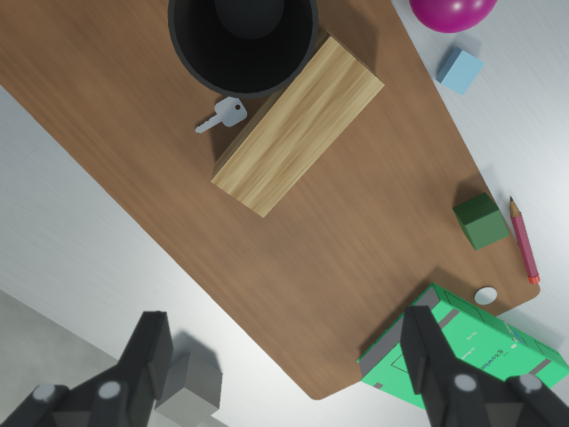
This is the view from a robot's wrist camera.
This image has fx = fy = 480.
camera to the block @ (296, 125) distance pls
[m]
Roughly 0.337 m
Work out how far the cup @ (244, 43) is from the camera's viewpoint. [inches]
Roughly 12.9 in
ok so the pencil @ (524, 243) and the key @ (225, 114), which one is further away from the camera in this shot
The pencil
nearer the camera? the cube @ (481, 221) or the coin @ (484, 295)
The cube
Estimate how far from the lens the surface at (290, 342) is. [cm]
Roughly 48.5 cm
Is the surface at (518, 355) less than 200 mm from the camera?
No
